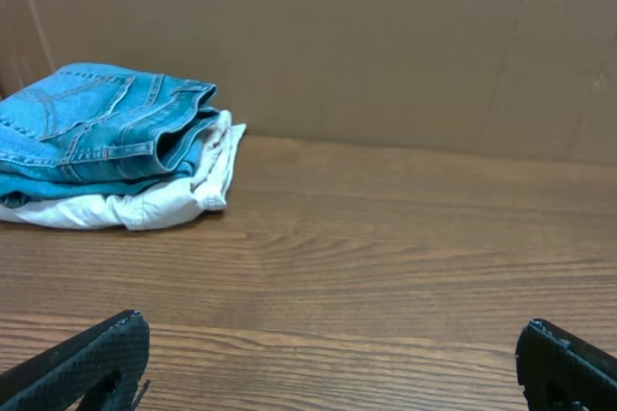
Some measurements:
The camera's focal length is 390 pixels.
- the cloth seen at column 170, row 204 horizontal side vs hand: left
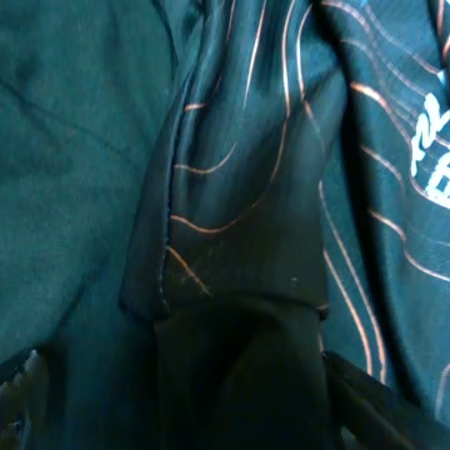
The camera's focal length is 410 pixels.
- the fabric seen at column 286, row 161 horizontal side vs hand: right
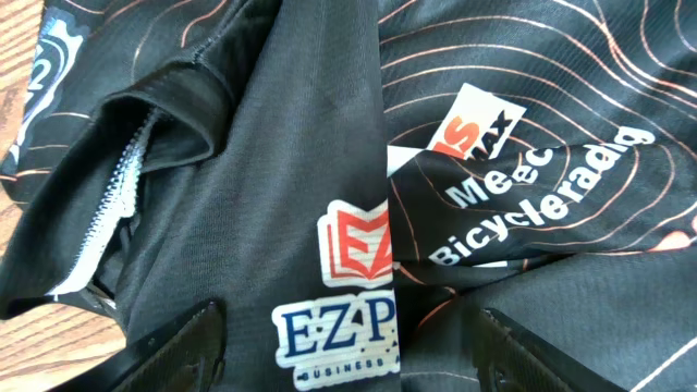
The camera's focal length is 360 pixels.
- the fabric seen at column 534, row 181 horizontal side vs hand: right
